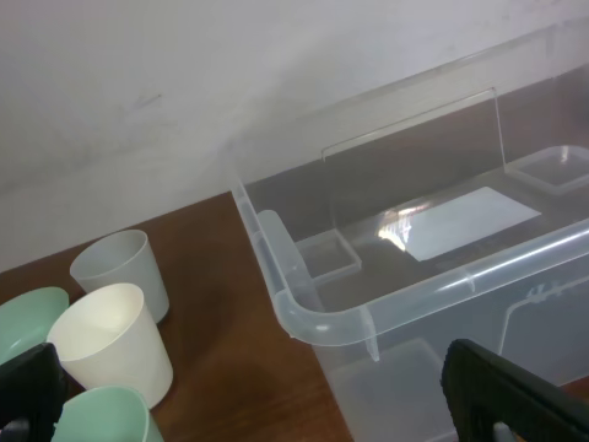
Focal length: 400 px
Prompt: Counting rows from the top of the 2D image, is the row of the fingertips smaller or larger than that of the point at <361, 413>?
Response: smaller

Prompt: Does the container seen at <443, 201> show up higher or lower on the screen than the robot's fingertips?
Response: higher

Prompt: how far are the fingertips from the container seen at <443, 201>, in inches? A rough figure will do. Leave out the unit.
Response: 15

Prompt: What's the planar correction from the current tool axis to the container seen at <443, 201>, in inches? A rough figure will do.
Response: 8 to the right, 4 down

